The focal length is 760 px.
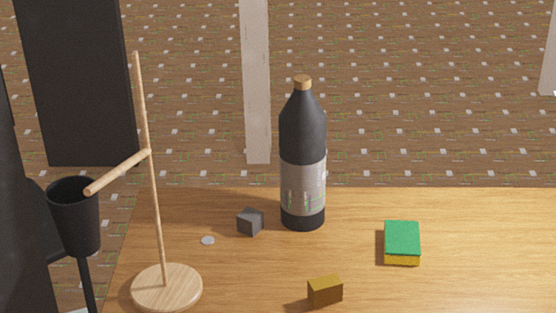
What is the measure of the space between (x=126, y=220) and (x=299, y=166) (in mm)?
1659

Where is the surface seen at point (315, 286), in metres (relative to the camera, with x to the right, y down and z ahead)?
(0.063, 0.220, 1.289)

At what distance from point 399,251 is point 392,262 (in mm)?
25

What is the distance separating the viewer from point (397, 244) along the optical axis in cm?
139.9

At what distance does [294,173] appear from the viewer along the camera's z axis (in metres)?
1.408

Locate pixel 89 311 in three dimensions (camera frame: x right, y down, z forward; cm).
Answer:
(-55.0, 45.2, 222.6)

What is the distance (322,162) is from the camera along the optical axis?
1.416 metres

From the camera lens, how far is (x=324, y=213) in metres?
1.492

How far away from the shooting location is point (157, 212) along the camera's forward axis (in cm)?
125.0

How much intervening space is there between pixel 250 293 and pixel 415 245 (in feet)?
1.033

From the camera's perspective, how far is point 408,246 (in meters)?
1.395

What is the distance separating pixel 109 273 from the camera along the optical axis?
266.5 centimetres

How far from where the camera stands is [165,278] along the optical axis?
1.327 meters

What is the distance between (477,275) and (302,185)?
1.166 ft
